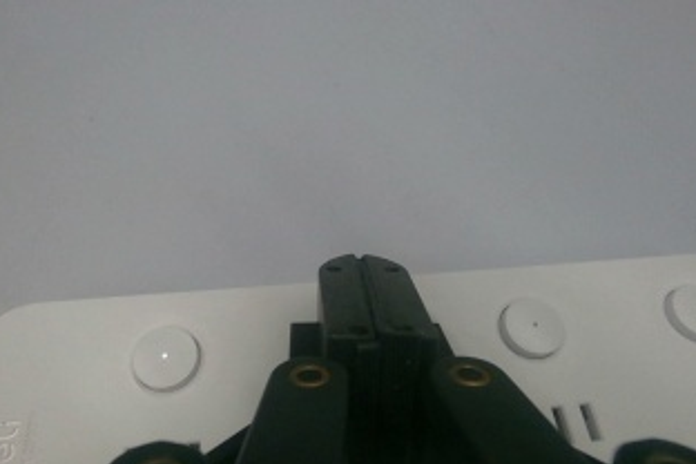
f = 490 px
After img = np.fliplr(img), which side of the button seen at <166, 355> is the white power strip on, left or right?
left
In a left-right flipped copy of this picture, which side would the button seen at <166, 355> be on relative to the white power strip, left or right?
right
